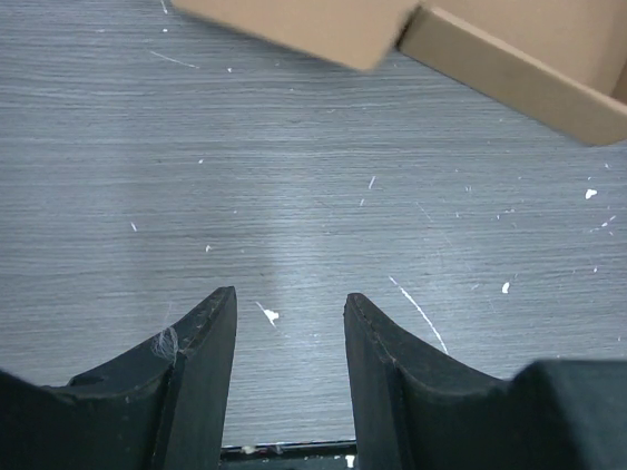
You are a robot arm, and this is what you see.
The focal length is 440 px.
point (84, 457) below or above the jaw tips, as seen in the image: below
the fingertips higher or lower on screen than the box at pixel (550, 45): lower
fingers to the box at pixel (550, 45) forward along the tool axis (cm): 27
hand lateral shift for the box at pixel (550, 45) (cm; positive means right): +21
